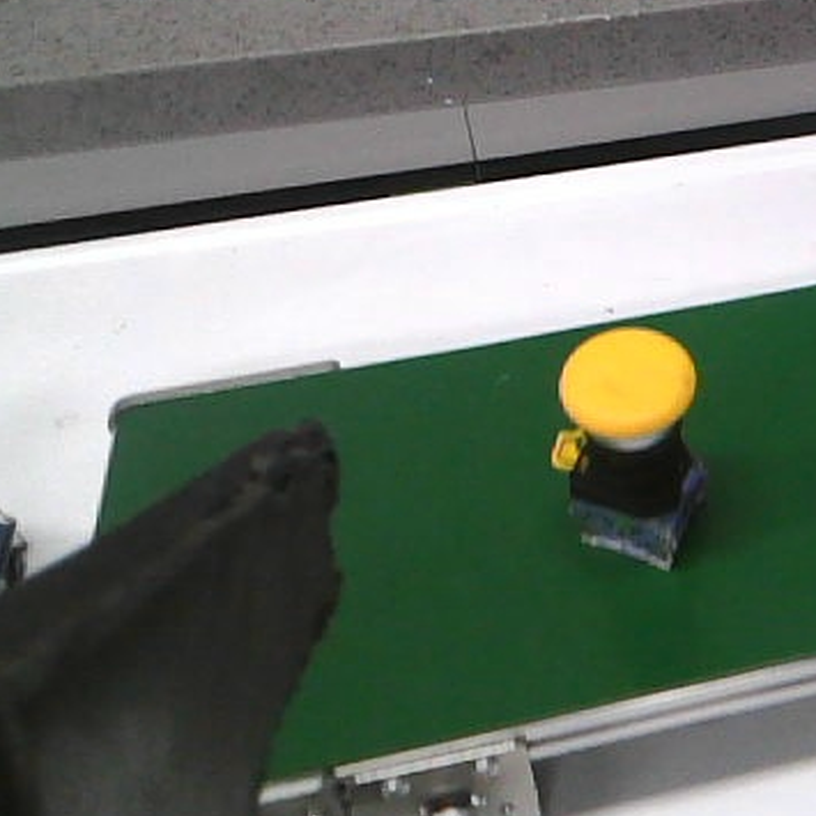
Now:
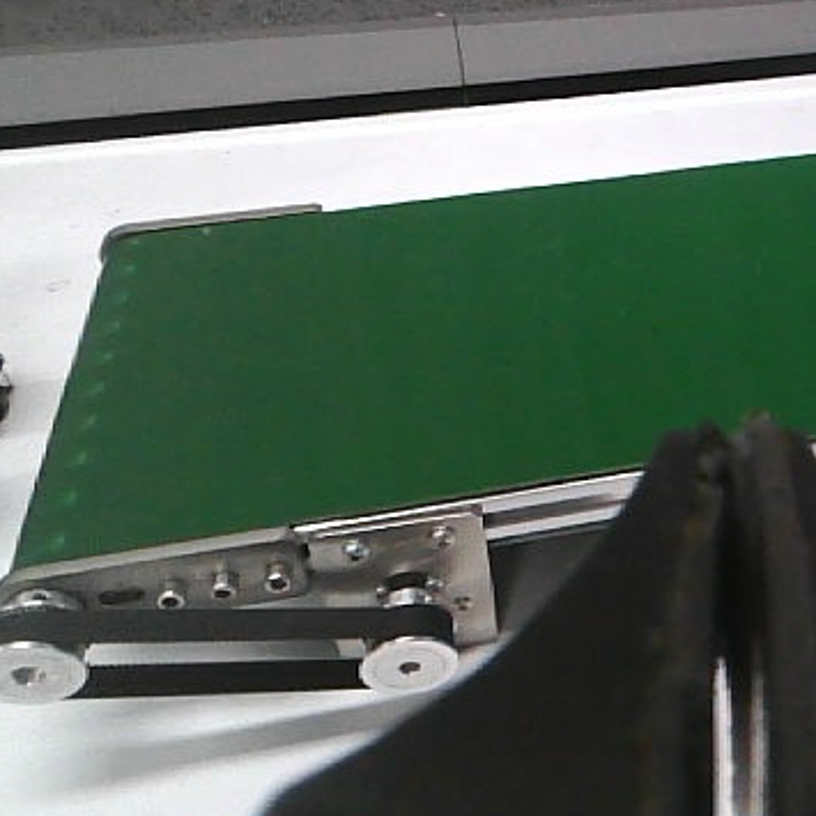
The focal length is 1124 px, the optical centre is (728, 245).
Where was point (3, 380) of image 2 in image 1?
[17, 541]
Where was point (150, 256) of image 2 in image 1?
[159, 431]
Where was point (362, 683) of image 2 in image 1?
out of view
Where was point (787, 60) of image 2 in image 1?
[813, 118]
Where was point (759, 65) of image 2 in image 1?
[784, 124]
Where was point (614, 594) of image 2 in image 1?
on the gripper
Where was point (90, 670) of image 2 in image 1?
out of view
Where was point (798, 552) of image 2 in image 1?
on the gripper
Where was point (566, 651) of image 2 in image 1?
on the gripper
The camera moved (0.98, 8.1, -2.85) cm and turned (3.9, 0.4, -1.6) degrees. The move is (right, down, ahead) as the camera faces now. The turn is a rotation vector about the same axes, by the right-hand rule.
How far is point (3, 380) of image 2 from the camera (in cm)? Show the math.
In image 1: (17, 541)
Lens distortion: small
With the camera's turn undone = (17, 541) rotated by (-3.9, -0.4, 1.6) degrees = (-18, 605)
Shift in y = 605 - 380 = 225 px
Pixels from centre = 605 - 245 = 360 px
Depth = (focal length × move down - pixels from centre × move ahead) / shift = (1124 × 8.1 - 360 × (-2.85)) / 225 = (9104.4 - (-1026)) / 225 = 10130.4 / 225 = 45.0 cm
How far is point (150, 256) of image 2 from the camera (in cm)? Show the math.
In image 1: (159, 431)
Lens distortion: small
With the camera's turn undone = (159, 431) rotated by (-3.9, -0.4, 1.6) degrees = (135, 495)
Shift in y = 495 - 256 = 239 px
Pixels from centre = 495 - 245 = 250 px
Depth = (focal length × move down - pixels from centre × move ahead) / shift = (1124 × 8.1 - 250 × (-2.85)) / 239 = (9104.4 - (-712.5)) / 239 = 9816.9 / 239 = 41.1 cm
